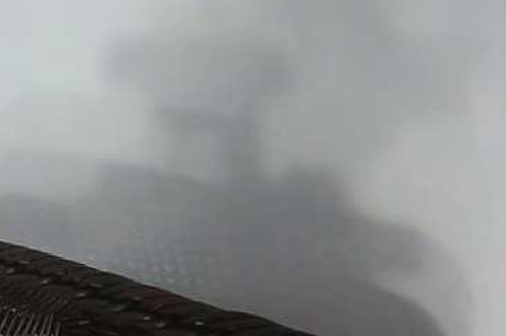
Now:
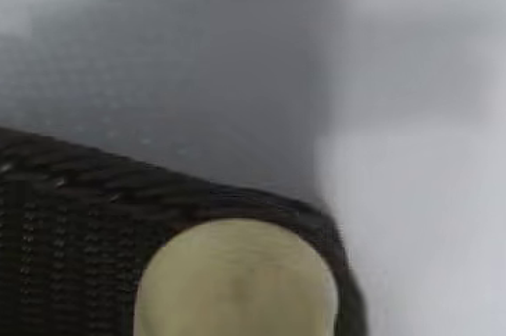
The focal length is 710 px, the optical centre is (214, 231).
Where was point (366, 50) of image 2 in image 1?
[503, 277]
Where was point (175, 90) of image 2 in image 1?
[312, 294]
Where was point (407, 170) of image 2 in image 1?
out of view
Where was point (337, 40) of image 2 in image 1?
[475, 265]
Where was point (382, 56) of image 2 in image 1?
out of view
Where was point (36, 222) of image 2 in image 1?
out of view
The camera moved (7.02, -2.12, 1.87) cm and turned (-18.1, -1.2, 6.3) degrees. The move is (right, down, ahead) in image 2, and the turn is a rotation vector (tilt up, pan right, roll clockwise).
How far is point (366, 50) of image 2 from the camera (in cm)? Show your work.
Match in image 1: (503, 277)
Lens distortion: small
With the camera's turn undone = (503, 277) rotated by (18.1, 1.2, -6.3) degrees = (523, 13)
Parallax in x = 523 - 366 = 157 px
Pixels from centre = 523 - 214 = 309 px
Depth = (focal length * move right - pixels from centre * move ahead) / parallax = (710 * 7.02 - 309 * 1.87) / 157 = (4984.2 - 577.83) / 157 = 4406.37 / 157 = 28.1 cm
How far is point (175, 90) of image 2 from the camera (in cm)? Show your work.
Match in image 1: (312, 294)
Lens distortion: small
With the camera's turn undone = (312, 294) rotated by (18.1, 1.2, -6.3) degrees = (324, 54)
Parallax in x = 324 - 175 = 149 px
Pixels from centre = 324 - 214 = 110 px
Depth = (focal length * move right - pixels from centre * move ahead) / parallax = (710 * 7.02 - 110 * 1.87) / 149 = (4984.2 - 205.7) / 149 = 4778.5 / 149 = 32.1 cm
